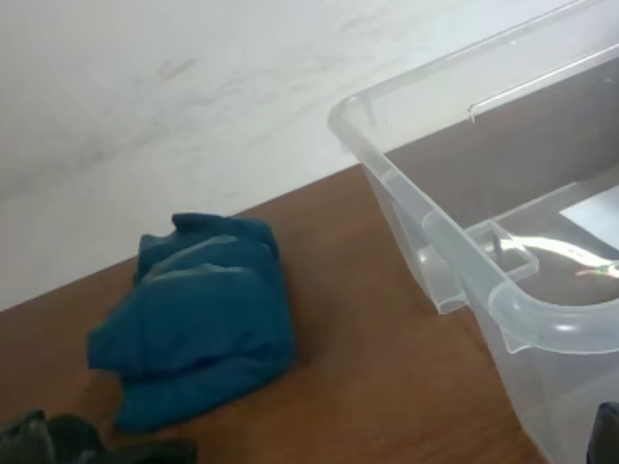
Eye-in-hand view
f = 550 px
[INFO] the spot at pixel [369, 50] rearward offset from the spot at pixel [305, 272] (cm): 10.3
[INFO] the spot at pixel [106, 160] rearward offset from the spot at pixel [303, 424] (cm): 27.3
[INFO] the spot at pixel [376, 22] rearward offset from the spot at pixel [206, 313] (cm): 20.9
